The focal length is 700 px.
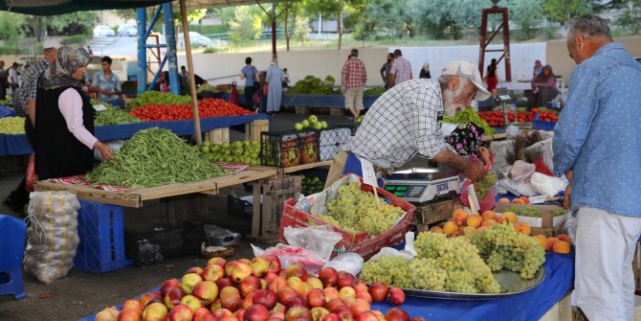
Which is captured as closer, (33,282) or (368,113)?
(368,113)

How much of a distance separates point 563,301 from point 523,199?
1276 millimetres

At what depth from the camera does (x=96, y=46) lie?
51.6 m

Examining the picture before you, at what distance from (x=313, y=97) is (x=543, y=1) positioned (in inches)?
787

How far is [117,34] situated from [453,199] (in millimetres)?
55175

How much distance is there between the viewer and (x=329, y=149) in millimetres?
7488

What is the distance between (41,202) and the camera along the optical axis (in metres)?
5.39

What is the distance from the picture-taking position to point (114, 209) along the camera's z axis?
18.6 ft

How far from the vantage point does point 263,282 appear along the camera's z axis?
9.04 ft

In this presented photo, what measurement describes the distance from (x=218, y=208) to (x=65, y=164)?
263 centimetres

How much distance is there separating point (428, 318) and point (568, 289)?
126cm

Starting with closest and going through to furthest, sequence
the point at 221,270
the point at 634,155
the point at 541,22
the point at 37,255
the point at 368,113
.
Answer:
1. the point at 221,270
2. the point at 634,155
3. the point at 368,113
4. the point at 37,255
5. the point at 541,22

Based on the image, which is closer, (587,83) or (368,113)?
(587,83)

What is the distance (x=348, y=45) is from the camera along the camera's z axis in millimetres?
39875

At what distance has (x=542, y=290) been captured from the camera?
130 inches

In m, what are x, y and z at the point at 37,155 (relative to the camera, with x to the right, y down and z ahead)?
(-2.42, -0.04, 6.02)

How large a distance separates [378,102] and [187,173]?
7.48 feet

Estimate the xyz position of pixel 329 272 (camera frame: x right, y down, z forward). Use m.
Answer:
(0.04, 0.45, 2.85)

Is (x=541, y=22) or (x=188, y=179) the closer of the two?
(x=188, y=179)

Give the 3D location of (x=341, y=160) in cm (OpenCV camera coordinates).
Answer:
(15, 0, 511)

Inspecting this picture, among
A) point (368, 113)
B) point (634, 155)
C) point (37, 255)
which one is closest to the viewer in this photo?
point (634, 155)

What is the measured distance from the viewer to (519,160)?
231 inches

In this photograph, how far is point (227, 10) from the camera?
200ft
